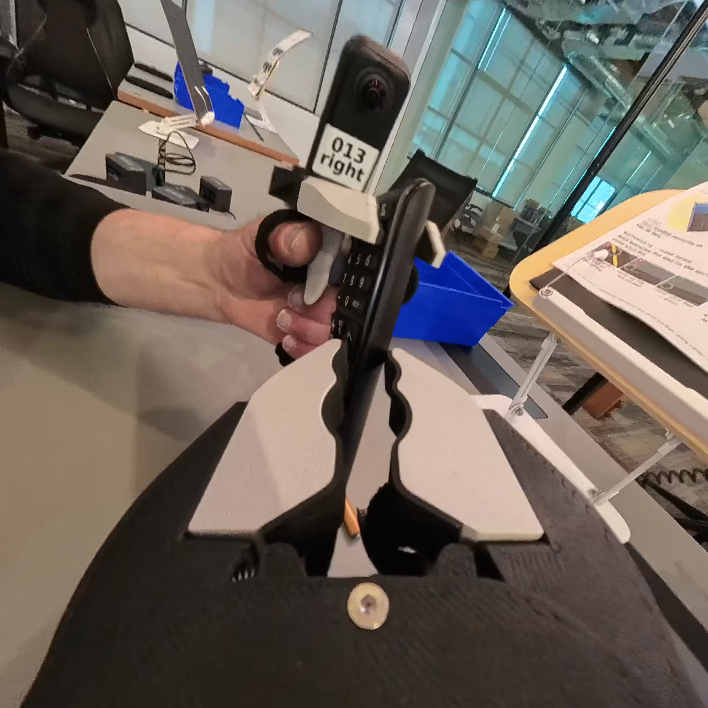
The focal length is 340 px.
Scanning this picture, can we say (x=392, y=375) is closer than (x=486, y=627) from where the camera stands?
No

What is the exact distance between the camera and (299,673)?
41 millimetres

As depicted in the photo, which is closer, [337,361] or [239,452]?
[239,452]

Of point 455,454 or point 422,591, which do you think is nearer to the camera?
point 422,591

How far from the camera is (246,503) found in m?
0.067

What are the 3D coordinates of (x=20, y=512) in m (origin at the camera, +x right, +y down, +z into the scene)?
(-0.188, 0.091, 0.197)

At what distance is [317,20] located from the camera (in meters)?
4.145

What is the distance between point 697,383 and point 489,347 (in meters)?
0.402

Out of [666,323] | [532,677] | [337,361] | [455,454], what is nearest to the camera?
[532,677]

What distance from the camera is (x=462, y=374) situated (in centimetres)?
52.9

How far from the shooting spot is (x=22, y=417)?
241 millimetres

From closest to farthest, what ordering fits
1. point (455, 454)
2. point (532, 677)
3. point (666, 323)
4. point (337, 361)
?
point (532, 677), point (455, 454), point (337, 361), point (666, 323)

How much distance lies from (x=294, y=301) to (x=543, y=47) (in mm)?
6798

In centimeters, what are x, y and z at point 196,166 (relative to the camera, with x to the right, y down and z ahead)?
(-50.2, -59.6, 115.1)

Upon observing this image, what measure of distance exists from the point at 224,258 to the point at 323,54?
5.436 metres

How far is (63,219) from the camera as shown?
266 millimetres

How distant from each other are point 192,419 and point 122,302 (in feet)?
0.368

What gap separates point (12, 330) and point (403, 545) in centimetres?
36.5

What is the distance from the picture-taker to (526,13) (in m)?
4.063

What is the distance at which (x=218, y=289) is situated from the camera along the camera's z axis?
0.848ft

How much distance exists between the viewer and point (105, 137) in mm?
1041

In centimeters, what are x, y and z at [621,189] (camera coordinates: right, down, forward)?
(377.4, -228.0, 471.6)

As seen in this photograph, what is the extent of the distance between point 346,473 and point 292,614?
97mm
